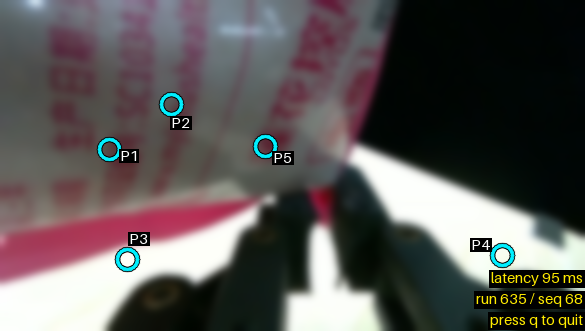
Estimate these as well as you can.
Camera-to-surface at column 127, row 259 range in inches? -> 6.9 in
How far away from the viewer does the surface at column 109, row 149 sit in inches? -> 2.0 in
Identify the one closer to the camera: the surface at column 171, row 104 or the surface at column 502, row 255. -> The surface at column 171, row 104
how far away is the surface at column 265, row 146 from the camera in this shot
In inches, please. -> 2.8 in
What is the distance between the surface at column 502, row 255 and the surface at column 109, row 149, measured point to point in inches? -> 10.9 in
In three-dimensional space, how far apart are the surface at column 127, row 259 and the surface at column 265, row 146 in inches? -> 6.0 in
